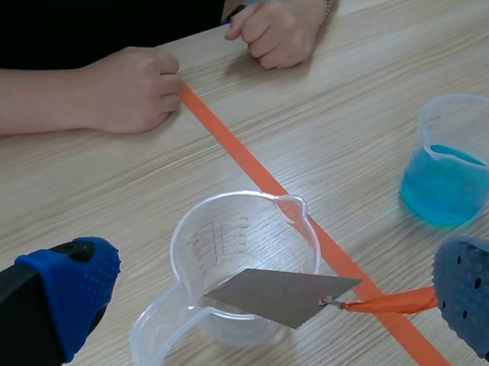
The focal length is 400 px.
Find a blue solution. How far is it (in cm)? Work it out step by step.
Position in the image: (445, 191)
Edge pixels: (407, 166), (484, 205)
Apparent span = sqrt((484 - 407)**2 + (205 - 166)**2) = 86 px
Actual span ~ 7.1 cm
Depth = focal length * actual span / apparent span = 400 * 7.1 / 86 = 33.0 cm
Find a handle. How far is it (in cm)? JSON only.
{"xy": [167, 319], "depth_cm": 22.9}
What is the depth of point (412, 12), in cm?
60.0
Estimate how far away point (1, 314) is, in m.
0.074
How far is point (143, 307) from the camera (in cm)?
32.0
